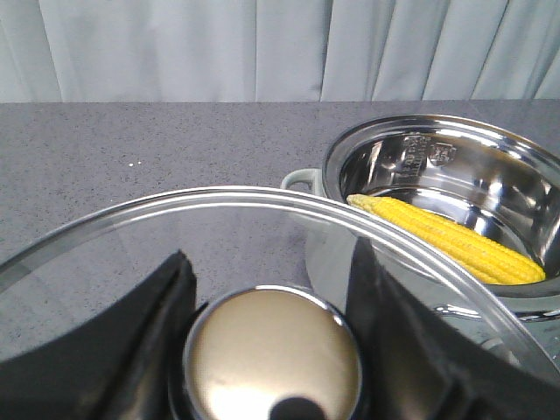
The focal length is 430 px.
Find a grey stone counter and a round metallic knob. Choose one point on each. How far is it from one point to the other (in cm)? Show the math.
Grey stone counter: at (131, 139), depth ≈ 64.5 cm
Round metallic knob: at (272, 355), depth ≈ 9.4 cm
Gap in the image plane ≈ 24.9 cm
Depth gap = 64.5 - 9.4 = 55.1 cm
Straight-line distance = sqrt(gap in the image plane^2 + depth gap^2) = sqrt(24.9^2 + 55.1^2) = 60.5 cm
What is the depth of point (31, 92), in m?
0.700
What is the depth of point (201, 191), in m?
0.199
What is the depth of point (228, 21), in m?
0.658
